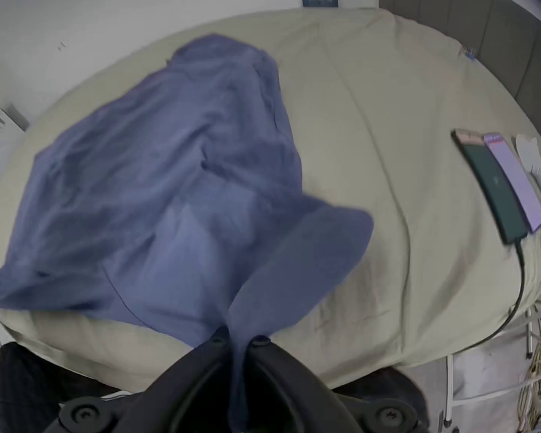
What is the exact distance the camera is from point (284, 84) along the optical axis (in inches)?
11.36

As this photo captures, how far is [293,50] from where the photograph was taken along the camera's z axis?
1.140ft

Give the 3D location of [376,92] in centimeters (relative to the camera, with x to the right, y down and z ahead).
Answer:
(16.1, -18.4, 26.8)

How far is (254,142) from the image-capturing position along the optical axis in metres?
0.222

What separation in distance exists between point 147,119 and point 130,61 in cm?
66.5

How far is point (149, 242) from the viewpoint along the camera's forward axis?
0.178 metres

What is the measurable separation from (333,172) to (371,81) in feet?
0.678

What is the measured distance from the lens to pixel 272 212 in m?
0.184

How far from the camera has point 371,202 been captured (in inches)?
7.77

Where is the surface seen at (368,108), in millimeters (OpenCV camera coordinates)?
(134, -146, 253)

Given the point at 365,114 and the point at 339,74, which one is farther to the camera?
the point at 339,74

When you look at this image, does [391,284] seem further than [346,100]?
No

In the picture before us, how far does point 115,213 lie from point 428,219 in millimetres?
331

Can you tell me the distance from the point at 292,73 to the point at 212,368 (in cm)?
37.6

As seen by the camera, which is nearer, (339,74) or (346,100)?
(346,100)

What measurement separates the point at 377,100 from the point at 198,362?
13.56 inches

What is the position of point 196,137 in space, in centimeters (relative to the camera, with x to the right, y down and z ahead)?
(-8.5, -9.5, 23.7)

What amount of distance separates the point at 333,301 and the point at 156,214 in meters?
0.184

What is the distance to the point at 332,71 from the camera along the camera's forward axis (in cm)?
29.8

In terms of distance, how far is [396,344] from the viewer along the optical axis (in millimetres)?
143

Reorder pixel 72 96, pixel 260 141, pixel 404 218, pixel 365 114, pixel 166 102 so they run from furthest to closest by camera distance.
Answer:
pixel 72 96 > pixel 166 102 > pixel 365 114 > pixel 260 141 > pixel 404 218

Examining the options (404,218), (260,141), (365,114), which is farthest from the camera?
(365,114)

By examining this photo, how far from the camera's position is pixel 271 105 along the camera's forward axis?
0.250m
